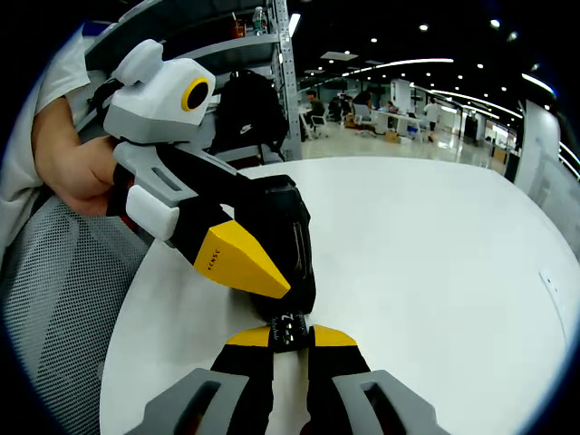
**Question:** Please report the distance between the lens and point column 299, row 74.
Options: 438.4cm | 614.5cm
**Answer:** 438.4cm

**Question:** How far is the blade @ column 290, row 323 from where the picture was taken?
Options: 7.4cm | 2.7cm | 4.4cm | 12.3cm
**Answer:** 12.3cm

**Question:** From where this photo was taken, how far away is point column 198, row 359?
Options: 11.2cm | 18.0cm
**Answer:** 11.2cm

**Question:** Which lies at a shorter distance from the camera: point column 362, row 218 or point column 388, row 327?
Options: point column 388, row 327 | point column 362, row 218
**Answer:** point column 388, row 327

